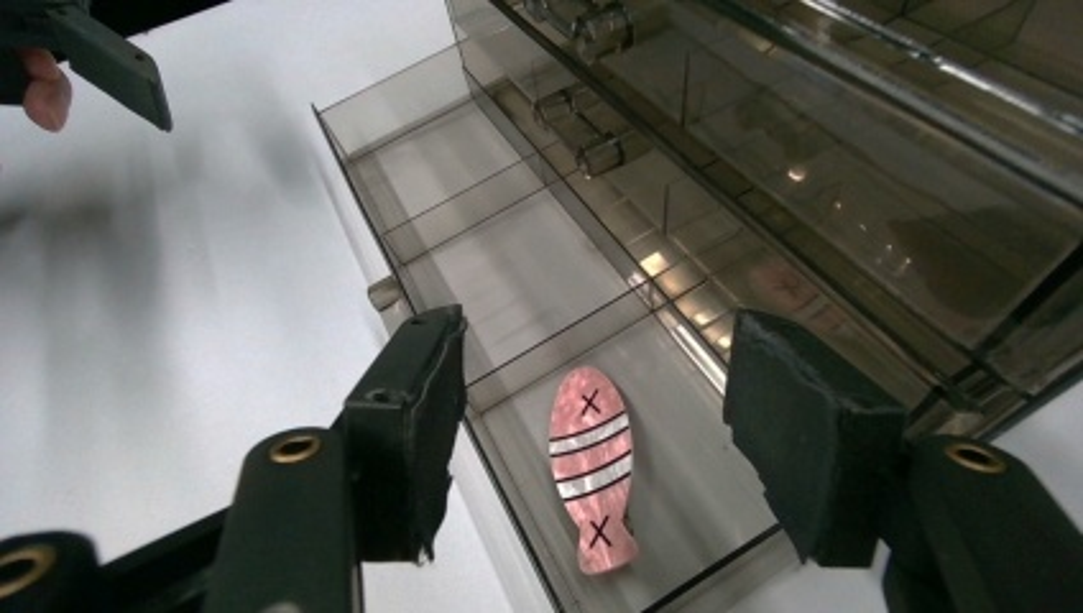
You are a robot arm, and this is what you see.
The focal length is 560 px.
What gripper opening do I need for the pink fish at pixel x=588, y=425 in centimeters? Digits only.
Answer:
2.1
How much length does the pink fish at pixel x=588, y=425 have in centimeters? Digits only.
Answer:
5.6
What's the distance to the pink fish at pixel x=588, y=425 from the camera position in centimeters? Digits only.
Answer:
15.9
